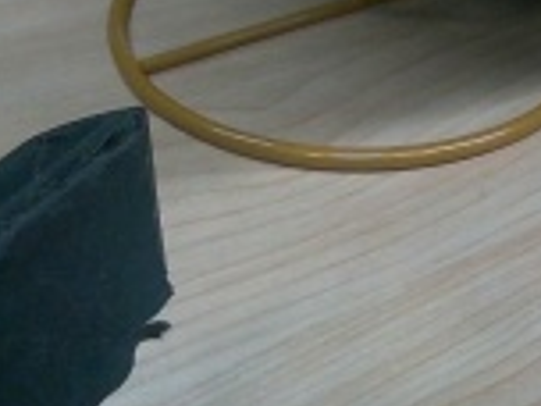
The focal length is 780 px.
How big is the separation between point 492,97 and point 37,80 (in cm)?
13.2

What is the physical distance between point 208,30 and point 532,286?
0.14 m

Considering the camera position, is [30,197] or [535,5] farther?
[535,5]

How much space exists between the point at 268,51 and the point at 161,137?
0.153ft

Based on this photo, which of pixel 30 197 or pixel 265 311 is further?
pixel 265 311

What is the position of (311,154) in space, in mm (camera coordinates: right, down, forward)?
(11, -12, 203)

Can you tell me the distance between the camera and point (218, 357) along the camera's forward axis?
16.7cm

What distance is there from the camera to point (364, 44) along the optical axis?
0.24m

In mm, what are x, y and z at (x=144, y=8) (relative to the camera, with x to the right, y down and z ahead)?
(-40, -64, 264)

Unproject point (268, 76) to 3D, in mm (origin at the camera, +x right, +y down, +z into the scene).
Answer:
(0, -38, 233)

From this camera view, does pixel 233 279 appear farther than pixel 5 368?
Yes

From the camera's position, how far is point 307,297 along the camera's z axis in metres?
0.17

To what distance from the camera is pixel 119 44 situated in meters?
0.24

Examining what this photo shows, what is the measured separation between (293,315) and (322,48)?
100mm

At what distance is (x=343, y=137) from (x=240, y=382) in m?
0.08

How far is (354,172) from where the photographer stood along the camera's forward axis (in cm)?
20.2

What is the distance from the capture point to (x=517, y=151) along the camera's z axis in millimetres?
200

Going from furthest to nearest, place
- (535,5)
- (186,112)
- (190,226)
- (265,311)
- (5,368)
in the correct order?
1. (535,5)
2. (186,112)
3. (190,226)
4. (265,311)
5. (5,368)

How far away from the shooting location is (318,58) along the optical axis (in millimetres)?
238

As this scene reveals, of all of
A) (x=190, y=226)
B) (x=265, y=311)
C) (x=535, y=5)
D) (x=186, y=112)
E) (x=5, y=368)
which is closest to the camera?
(x=5, y=368)

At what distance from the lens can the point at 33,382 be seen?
0.07m

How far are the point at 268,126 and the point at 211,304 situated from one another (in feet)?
0.20

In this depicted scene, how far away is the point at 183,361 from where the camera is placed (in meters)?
0.17
